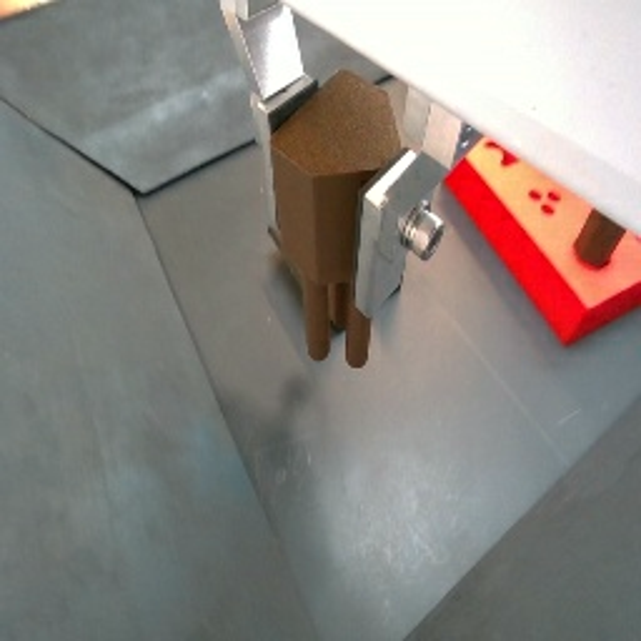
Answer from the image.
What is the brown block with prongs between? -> The metal gripper fingers.
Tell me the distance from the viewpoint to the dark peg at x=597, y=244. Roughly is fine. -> The distance from the camera to the dark peg at x=597, y=244 is 375 millimeters.
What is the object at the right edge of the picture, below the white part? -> It is a red board with small holes and a brown peg standing in it.
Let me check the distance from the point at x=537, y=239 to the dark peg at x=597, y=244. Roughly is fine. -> Taking depth into account, the point at x=537, y=239 and the dark peg at x=597, y=244 are 53 millimeters apart.
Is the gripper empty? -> No, it isn't.
